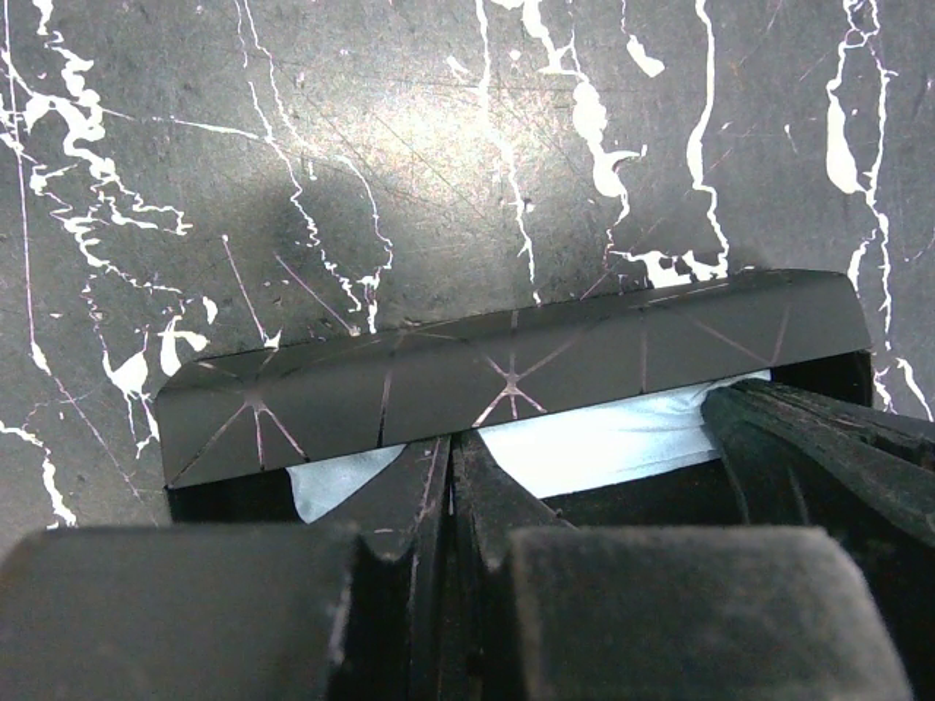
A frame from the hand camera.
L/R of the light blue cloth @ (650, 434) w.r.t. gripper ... Right.
